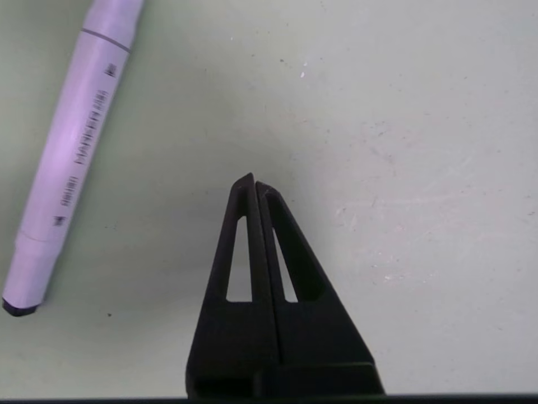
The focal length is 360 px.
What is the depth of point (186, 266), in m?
0.155
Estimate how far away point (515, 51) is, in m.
0.134
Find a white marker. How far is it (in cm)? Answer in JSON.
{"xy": [105, 40], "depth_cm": 13.5}
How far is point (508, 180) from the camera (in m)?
0.140
